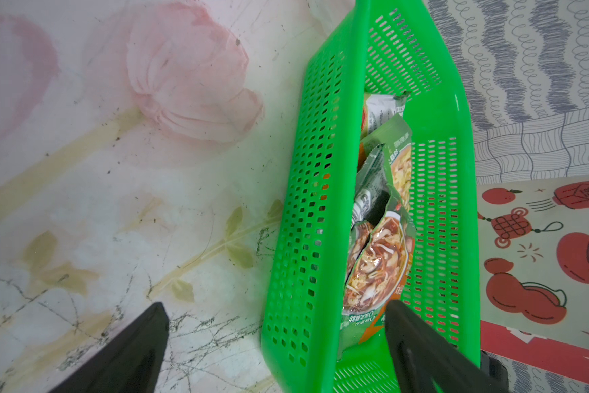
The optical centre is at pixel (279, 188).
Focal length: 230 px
**I'm trying to figure out where the green packet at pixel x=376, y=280 is compared to the tips of the gripper fingers. Can you give me x, y, z in cm? The axes follow the camera: x right, y up, z backward.**
(9.6, -3.5, -12.4)

